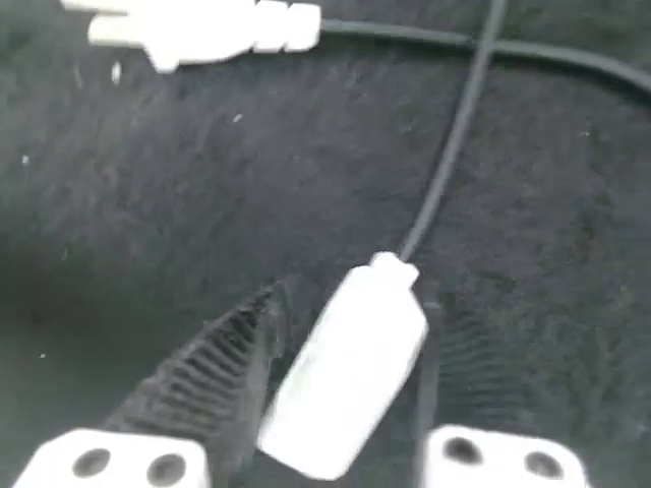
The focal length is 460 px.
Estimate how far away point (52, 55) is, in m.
0.118
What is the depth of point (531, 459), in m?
0.076
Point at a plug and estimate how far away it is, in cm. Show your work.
Pixel: (179, 33)
Opposite edges: (89, 36), (318, 36)
Size in pixels = 318 - 89 = 229 px
Physical size: about 5.8 cm
Distance from the camera = focal length * physical size / size in pixels = 460 * 5.8 / 229 = 11.7 cm
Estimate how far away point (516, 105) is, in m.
0.117
